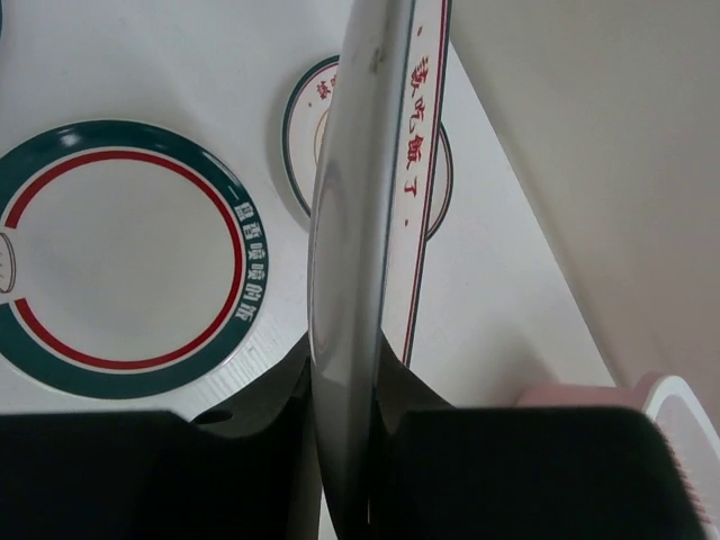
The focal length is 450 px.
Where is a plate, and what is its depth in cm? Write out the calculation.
Pixel: (133, 248)
Opposite edges: (134, 123), (134, 396)
Size in the image = 396 - 123 = 273 px
Actual size ≈ 17.7 cm
Distance = focal length · actual size / size in the image = 450 · 17.7 / 273 = 29.2 cm
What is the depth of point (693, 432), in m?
0.418
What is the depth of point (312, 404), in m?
0.080
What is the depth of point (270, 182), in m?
0.350
